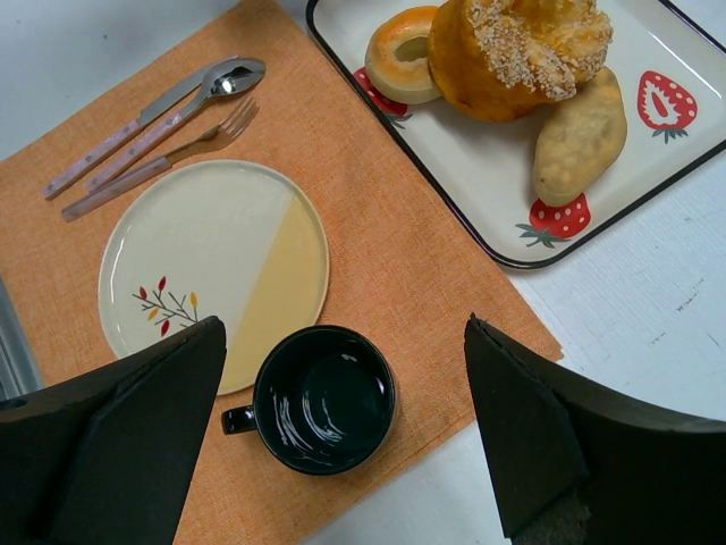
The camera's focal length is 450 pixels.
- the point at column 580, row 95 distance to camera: 34.8 centimetres.
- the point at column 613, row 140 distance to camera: 33.6 centimetres.
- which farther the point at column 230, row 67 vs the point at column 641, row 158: The point at column 230, row 67.
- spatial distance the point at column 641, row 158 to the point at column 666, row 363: 16.9 centimetres.
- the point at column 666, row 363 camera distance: 33.0 centimetres.
